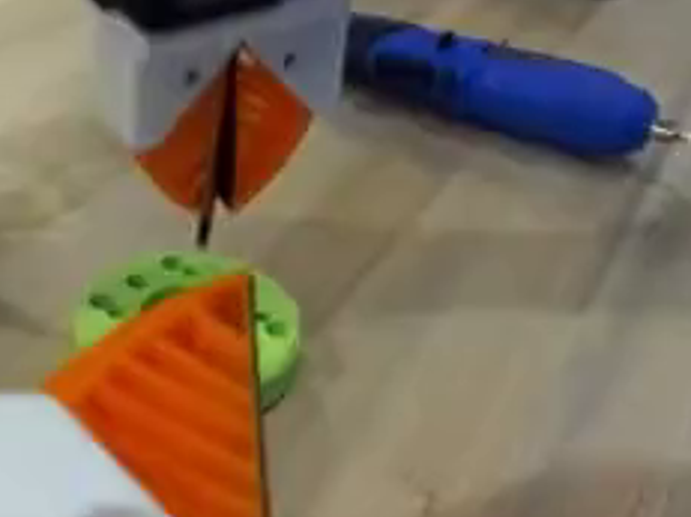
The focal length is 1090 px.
### Could you check which is nearer to the camera, pixel x=67, y=118 or pixel x=530, y=387?
Pixel x=530, y=387

### Tell me the distance from the camera to pixel x=249, y=121. Answer in centimetres.
38.6 cm

### please estimate depth for pixel x=414, y=500
Answer in centimetres.
38.3 cm

### Please report the distance between the lens and pixel x=557, y=467. Answer in centimetres.
40.5 cm

### How far away does pixel x=393, y=144 sit from the point where this was shot in centimetres?
58.8 cm

